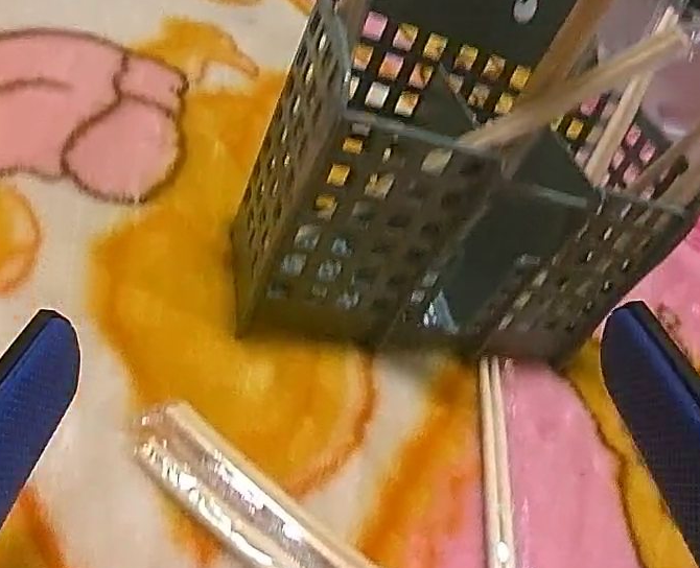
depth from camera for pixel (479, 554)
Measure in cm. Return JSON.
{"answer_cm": 22.6}
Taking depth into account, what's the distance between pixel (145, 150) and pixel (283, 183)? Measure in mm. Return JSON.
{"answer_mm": 107}
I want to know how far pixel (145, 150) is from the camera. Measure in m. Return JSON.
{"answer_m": 0.299}
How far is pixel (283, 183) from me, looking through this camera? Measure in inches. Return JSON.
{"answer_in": 9.0}
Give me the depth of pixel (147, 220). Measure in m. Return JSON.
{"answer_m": 0.271}
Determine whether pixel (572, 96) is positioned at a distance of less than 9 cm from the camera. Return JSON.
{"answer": false}
